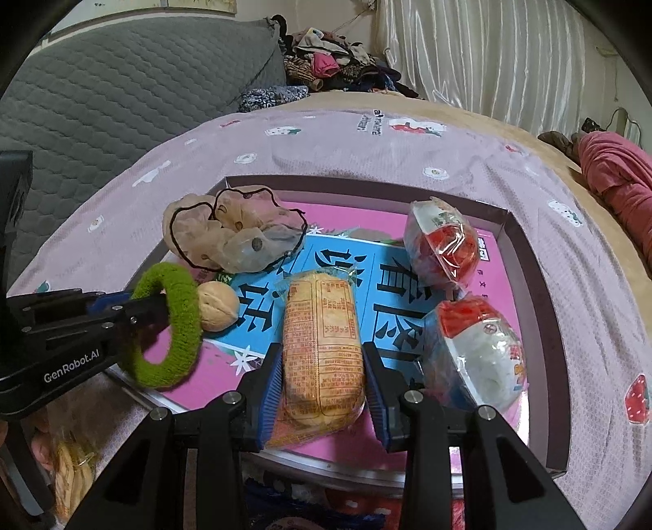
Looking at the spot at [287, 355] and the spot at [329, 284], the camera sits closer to the spot at [287, 355].
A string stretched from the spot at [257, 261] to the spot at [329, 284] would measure 0.06 m.
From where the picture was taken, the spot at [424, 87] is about 1.45 m away.
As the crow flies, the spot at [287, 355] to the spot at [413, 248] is 0.11 m.
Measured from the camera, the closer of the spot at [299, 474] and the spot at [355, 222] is the spot at [299, 474].
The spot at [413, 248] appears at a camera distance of 0.16 m.
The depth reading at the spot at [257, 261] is 0.17 m.
